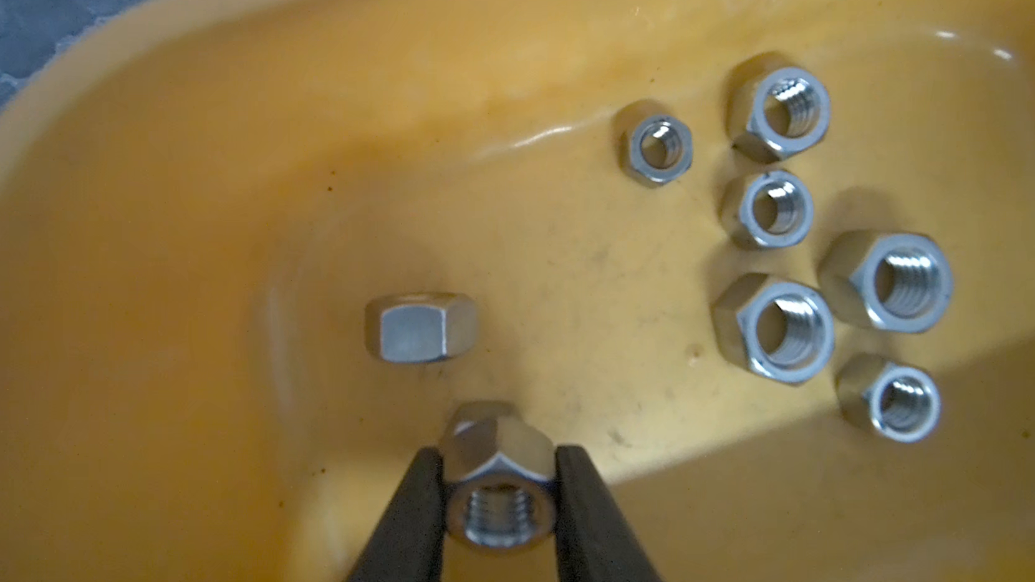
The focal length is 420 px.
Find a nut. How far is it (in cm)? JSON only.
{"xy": [884, 273], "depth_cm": 11.1}
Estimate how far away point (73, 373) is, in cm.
6.4
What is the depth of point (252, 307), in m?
0.107
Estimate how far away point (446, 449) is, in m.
0.091
